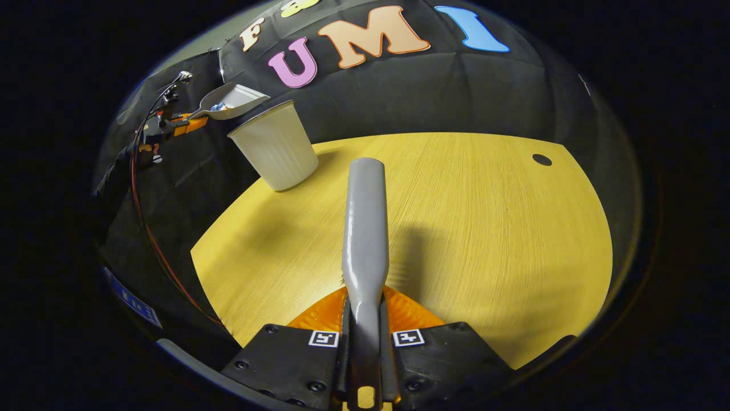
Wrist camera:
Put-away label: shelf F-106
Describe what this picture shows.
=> A fisheye view shows a gripper holding a grey-handled tool over a wooden table, with a pale bin, a second gripper holding a dustpan, and large letters on a dark backdrop.
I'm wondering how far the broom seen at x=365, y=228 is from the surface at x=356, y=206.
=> Approximately 2.1 cm
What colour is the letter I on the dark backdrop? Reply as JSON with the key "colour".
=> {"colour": "blue"}
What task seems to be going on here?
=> The robot seems to be cleaning up and tipping a dustpan into a bin.
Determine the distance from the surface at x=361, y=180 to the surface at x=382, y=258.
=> Approximately 7.5 cm
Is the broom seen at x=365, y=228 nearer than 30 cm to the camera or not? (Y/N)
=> Y
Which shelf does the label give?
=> The label gives shelf F-106.
